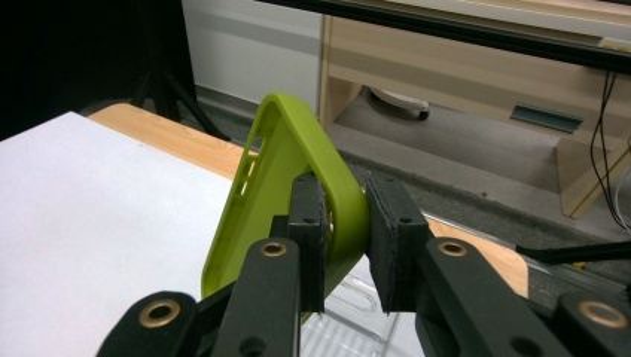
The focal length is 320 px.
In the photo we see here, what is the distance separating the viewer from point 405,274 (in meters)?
0.077

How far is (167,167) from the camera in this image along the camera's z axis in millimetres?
505

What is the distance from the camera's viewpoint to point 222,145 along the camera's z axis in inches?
23.25

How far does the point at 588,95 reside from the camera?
106.2 cm

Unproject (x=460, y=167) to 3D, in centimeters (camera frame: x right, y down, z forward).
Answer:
(70.6, -5.1, 156.0)

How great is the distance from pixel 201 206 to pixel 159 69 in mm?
1326

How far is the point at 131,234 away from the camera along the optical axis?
40.4 centimetres

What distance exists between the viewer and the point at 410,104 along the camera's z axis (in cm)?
179.5

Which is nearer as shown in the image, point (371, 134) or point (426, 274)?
point (426, 274)

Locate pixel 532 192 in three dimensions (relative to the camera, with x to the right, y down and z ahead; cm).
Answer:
(97.7, 6.7, 144.3)

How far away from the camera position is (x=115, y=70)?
140.9cm

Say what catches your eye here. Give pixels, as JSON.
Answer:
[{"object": "green phone case", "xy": [298, 162]}]

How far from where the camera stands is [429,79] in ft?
4.213

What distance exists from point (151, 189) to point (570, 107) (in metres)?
1.318

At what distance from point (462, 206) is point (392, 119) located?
2.280 ft

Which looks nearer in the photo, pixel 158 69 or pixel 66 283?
pixel 66 283

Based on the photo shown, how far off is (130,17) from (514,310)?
5.542 feet

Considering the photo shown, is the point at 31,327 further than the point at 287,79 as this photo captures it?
No
